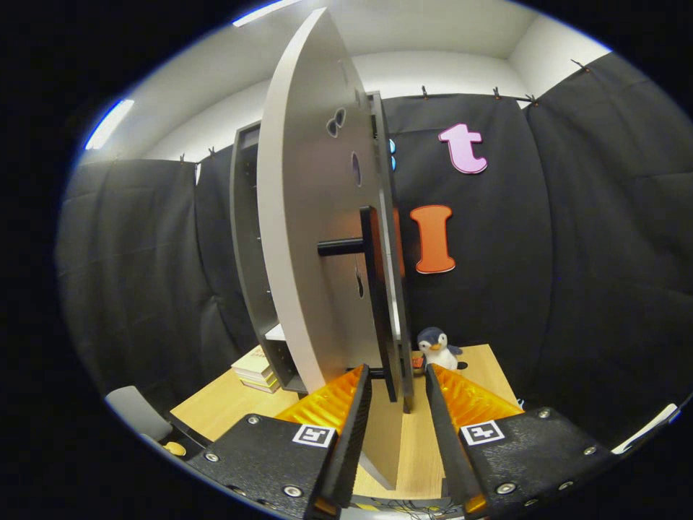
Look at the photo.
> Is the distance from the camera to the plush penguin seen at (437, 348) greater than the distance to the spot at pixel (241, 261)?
Yes.
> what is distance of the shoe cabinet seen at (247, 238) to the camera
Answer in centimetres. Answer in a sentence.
From the lens, the shoe cabinet seen at (247, 238) is about 56.1 cm away.
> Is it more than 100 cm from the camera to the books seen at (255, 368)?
No.
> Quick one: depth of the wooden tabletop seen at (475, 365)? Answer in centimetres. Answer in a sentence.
The z-distance from the camera to the wooden tabletop seen at (475, 365) is 64.7 cm.
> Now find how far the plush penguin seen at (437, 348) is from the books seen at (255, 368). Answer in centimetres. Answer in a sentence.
The real-world distance between the books seen at (255, 368) and the plush penguin seen at (437, 348) is approximately 61.9 cm.
